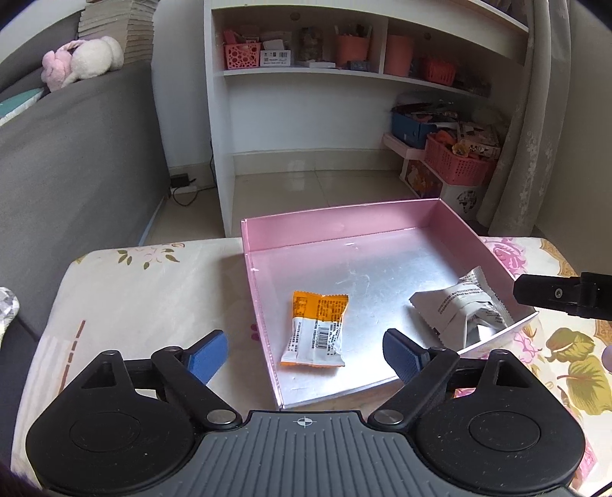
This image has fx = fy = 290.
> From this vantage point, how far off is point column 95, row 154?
Roughly 0.436 m from the viewpoint.
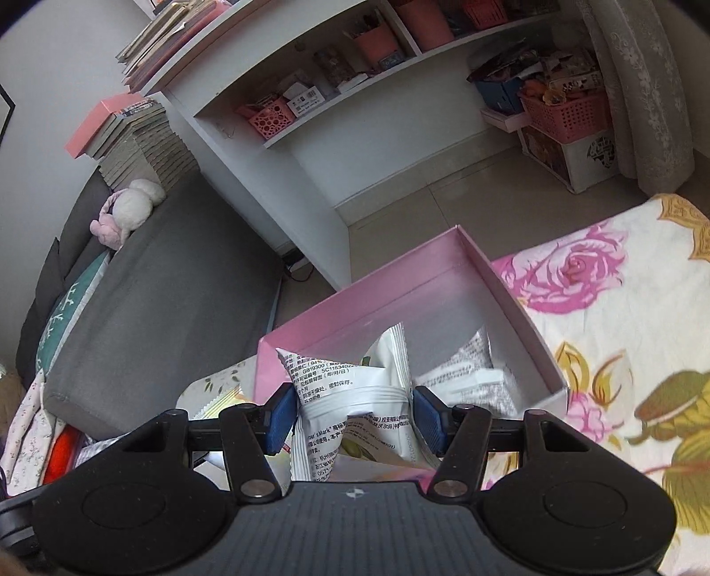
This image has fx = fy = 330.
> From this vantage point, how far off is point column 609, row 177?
Roughly 0.638 m from the viewpoint.
